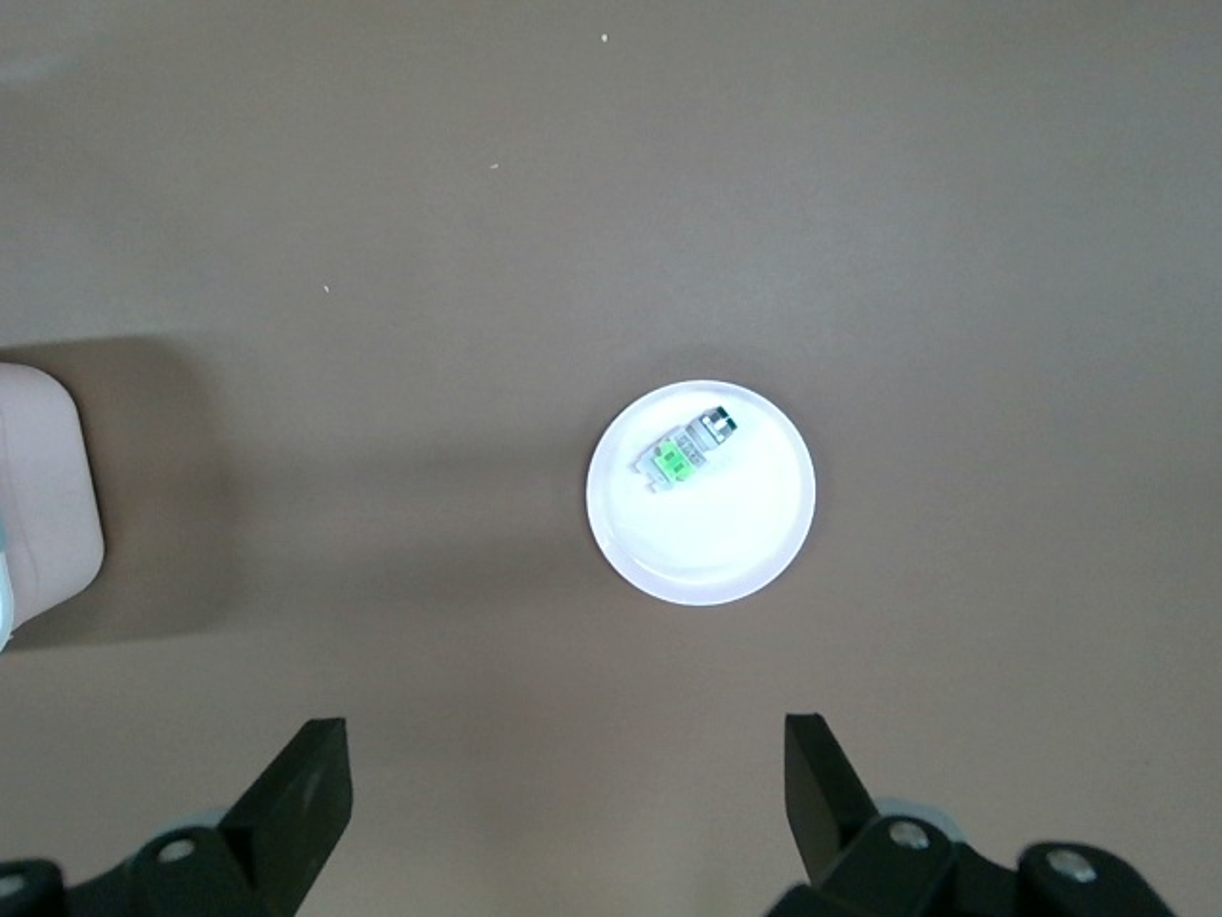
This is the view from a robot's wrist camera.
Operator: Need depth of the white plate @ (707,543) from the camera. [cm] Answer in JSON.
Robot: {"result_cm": 62}
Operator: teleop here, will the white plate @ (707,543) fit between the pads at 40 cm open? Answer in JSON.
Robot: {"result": true}
